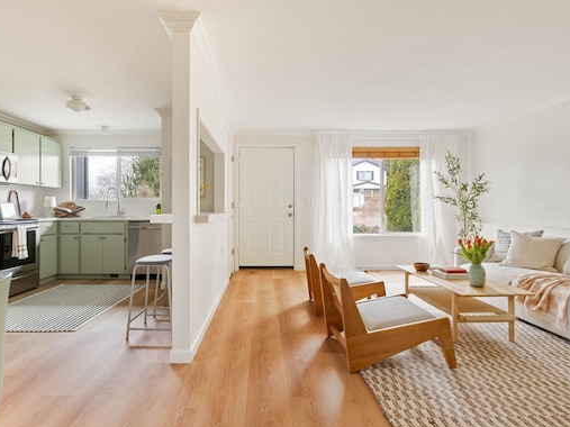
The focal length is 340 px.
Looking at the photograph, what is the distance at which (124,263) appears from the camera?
4.88m

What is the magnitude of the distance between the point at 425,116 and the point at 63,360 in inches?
196

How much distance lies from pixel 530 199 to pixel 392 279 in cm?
206

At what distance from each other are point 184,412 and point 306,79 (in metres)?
3.03

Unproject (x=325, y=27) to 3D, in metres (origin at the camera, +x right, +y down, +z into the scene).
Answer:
(0.29, -1.34, 2.48)

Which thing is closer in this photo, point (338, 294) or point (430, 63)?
point (338, 294)

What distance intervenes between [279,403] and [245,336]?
100 cm

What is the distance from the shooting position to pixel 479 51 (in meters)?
2.90

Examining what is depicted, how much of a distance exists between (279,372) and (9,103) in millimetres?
4517

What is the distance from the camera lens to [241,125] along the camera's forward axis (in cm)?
533

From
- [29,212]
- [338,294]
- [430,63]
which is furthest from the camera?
[29,212]

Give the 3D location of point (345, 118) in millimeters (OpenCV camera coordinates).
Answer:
(878, -1388, 5033)

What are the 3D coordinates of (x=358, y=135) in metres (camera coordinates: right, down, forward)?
(1.23, -1.33, 5.85)

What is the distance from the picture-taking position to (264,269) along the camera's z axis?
5798 mm

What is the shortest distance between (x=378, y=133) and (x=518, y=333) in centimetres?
378

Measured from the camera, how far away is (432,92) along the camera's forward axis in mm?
3927

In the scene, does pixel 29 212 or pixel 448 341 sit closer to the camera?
pixel 448 341

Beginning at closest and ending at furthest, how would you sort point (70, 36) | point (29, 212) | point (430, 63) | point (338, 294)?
1. point (338, 294)
2. point (70, 36)
3. point (430, 63)
4. point (29, 212)

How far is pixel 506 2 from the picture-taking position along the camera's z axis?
222 centimetres

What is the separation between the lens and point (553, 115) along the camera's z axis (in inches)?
168

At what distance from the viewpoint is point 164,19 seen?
224 centimetres

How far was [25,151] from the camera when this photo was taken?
4641mm

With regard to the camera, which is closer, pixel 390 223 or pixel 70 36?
pixel 70 36
